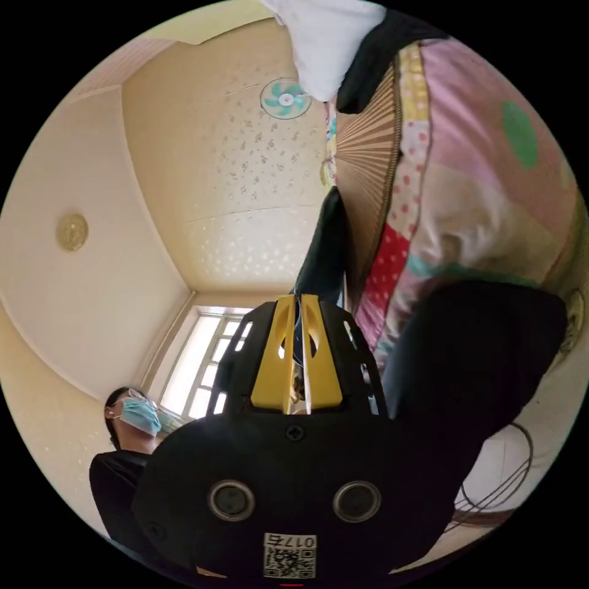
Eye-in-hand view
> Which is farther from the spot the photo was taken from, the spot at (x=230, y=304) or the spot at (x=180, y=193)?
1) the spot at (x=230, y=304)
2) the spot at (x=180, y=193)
1) the spot at (x=230, y=304)
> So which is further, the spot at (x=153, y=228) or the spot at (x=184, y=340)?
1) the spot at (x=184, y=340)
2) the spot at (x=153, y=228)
1) the spot at (x=184, y=340)
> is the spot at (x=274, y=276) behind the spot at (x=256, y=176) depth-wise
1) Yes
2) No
1) Yes
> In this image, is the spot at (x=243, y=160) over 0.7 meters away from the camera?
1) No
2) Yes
2) Yes
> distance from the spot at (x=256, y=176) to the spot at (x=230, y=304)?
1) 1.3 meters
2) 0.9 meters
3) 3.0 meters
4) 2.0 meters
4) 2.0 meters
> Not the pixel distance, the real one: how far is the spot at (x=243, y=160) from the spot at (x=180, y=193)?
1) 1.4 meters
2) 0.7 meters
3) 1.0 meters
3) 1.0 meters
